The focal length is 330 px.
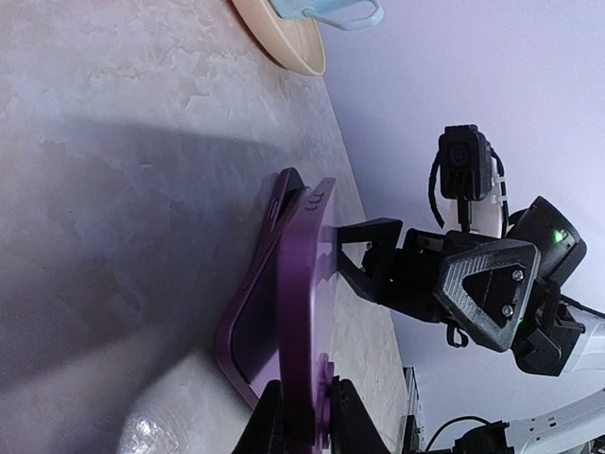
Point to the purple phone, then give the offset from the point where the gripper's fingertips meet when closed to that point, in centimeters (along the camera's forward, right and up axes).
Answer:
(302, 313), offset (-3.0, -0.1, 3.4)

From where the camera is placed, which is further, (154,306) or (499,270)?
(499,270)

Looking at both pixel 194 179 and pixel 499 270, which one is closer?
pixel 194 179

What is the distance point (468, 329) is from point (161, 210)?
16.1cm

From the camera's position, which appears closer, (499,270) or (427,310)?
(499,270)

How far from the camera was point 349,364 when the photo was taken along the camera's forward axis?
0.268 m

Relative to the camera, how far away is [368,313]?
0.361 metres

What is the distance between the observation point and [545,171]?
42.3cm

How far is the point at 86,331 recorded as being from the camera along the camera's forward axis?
0.079 meters

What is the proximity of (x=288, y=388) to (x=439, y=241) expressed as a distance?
200 millimetres

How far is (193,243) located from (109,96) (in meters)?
0.068

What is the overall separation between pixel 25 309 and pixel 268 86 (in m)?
0.231

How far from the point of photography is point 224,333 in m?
0.110

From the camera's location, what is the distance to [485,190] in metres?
0.210

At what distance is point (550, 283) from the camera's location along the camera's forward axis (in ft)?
0.766

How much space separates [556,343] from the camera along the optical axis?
0.229 metres

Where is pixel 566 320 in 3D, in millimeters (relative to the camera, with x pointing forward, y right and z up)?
(235, 245, -86)

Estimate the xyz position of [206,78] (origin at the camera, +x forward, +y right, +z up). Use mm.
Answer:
(167, -53, 82)
